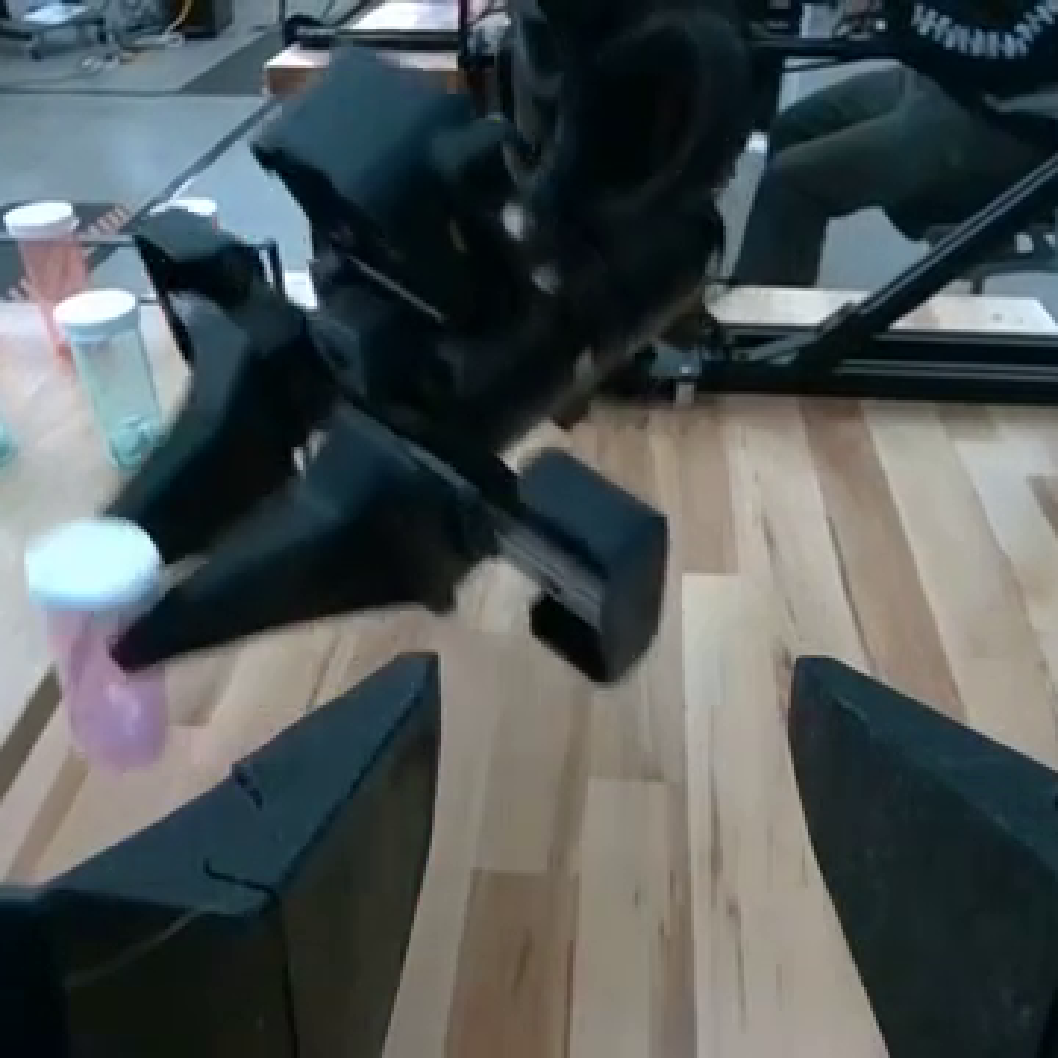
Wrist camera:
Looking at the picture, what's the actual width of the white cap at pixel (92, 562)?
29 millimetres

